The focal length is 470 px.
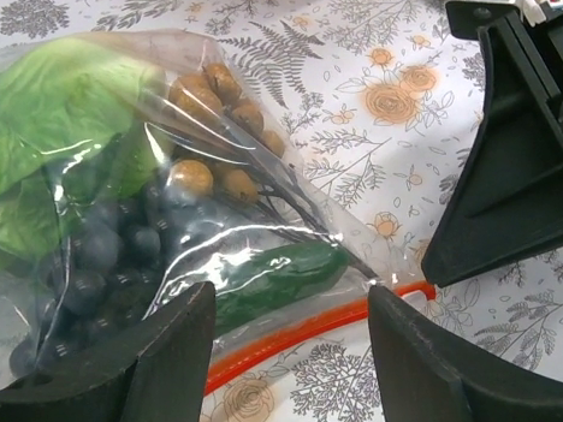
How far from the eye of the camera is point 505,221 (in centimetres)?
21.2

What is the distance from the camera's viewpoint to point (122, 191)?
0.743ft

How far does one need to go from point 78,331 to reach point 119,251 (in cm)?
3.8

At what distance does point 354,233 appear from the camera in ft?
1.016

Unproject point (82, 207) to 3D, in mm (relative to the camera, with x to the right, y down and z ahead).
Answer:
(-88, -1, 212)

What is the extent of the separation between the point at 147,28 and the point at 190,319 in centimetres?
36.4

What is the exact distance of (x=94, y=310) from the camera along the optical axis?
202 mm

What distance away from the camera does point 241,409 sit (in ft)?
0.808

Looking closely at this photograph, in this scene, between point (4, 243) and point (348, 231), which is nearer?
point (4, 243)

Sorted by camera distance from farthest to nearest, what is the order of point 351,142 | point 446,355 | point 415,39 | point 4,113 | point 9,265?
point 415,39 > point 351,142 > point 4,113 > point 9,265 > point 446,355

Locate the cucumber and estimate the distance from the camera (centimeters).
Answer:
(274,284), 22.2 centimeters

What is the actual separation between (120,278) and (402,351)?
5.75 inches

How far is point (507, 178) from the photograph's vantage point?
0.703 ft

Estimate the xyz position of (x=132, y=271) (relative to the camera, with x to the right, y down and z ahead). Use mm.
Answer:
(-67, 27, 214)

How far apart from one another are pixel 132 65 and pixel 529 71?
7.76 inches

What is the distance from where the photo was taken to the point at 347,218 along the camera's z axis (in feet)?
1.038

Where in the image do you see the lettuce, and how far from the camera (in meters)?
(29,126), 0.218 meters

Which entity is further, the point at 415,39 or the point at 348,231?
the point at 415,39

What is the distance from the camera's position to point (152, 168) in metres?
0.238
